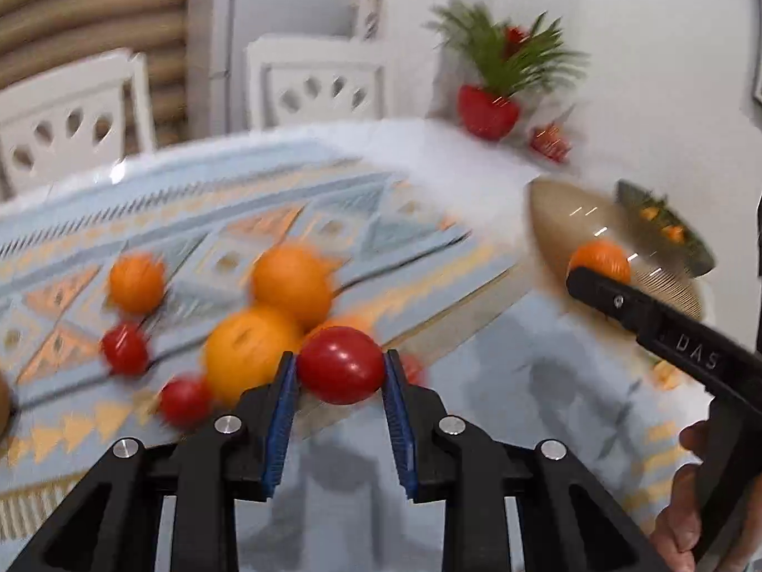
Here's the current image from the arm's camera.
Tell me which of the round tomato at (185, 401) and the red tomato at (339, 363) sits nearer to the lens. The red tomato.
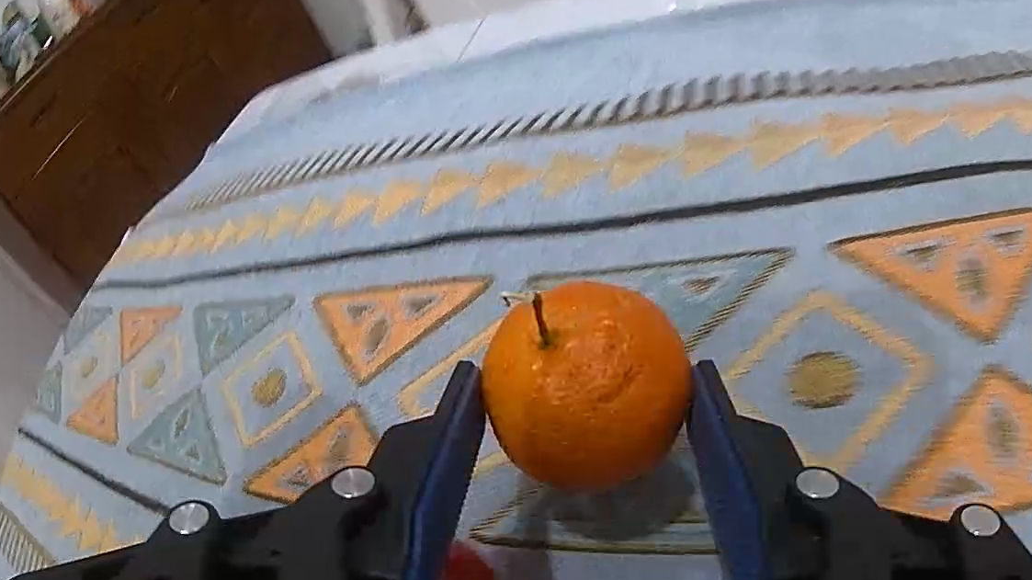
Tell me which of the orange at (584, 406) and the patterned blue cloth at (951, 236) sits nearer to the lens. The orange.
